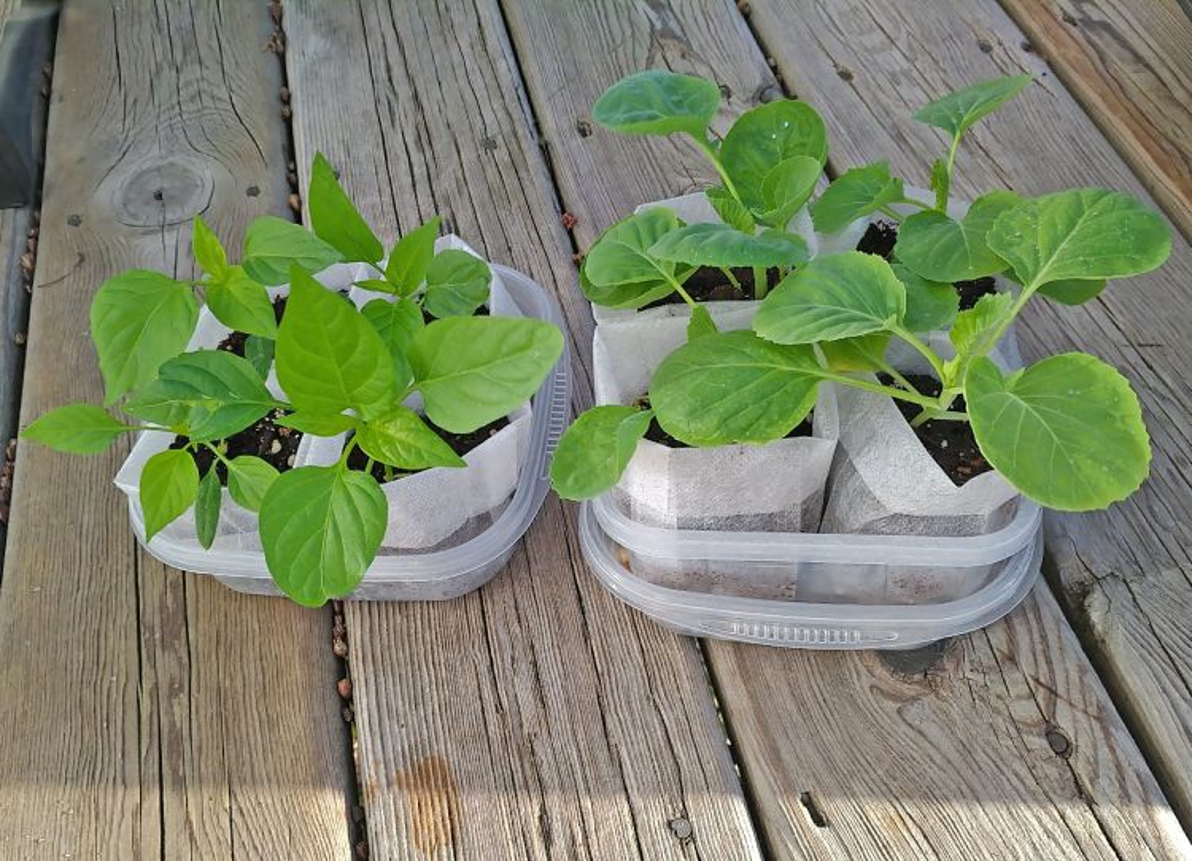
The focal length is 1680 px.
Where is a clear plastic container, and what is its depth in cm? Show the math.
Location: (822, 580)
Edge pixels: (593, 571), (1029, 586)
Span in the image = √((1029 − 593)² + (586 − 571)²) = 436 px
Actual span ≈ 16.1 cm
Depth = focal length × actual span / span in the image = 1680 × 16.1 / 436 = 62.0 cm
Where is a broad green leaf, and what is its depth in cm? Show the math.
Location: (1060, 429)
Edge pixels: (965, 383), (1146, 472)
Span in the image = √((1146 − 965)² + (472 − 383)²) = 202 px
Actual span ≈ 6.2 cm
Depth = focal length × actual span / span in the image = 1680 × 6.2 / 202 = 51.6 cm
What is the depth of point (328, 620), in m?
0.660
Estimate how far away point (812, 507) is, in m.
0.614
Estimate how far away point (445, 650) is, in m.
0.646
